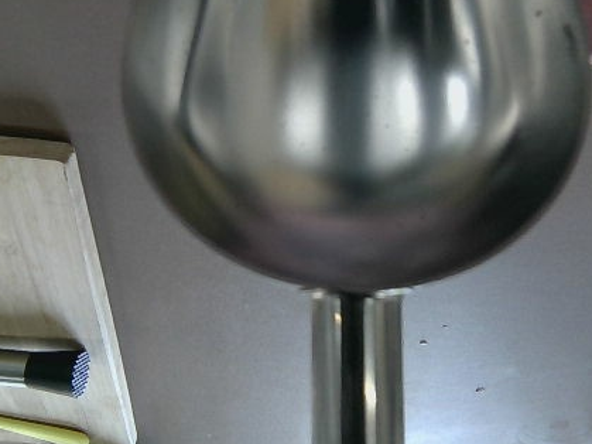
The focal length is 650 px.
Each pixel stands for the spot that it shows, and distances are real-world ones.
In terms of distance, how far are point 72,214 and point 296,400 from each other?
0.25 m

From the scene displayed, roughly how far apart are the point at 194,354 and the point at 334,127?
405mm

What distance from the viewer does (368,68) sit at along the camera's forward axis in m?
0.09

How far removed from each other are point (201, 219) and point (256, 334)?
0.35 meters

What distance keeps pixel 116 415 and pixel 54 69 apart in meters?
0.30

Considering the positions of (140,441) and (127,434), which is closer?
(127,434)

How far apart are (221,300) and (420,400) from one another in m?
0.19

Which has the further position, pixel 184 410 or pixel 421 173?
pixel 184 410

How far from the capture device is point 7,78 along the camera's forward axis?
31.6 centimetres

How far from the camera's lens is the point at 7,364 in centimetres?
43.6

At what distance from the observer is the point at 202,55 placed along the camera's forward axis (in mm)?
101

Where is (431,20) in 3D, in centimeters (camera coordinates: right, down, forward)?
(2.0, -2.9, 9.4)

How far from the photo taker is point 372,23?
3.65 inches

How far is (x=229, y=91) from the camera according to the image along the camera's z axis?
100 mm

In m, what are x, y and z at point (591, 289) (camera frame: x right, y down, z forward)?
(0.182, 0.041, 0.402)

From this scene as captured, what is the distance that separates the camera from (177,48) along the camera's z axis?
0.10 m

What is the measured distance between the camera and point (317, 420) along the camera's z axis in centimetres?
11.0

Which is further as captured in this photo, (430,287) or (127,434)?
(127,434)

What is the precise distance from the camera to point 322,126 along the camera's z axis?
9.7 centimetres

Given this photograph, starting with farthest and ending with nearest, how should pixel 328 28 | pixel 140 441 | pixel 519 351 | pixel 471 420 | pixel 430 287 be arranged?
pixel 140 441, pixel 471 420, pixel 519 351, pixel 430 287, pixel 328 28

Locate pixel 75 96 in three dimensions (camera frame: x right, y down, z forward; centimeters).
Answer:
(-10.8, -6.2, 32.2)

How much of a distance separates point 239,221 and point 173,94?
23 millimetres

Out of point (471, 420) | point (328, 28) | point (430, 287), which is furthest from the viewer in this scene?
point (471, 420)
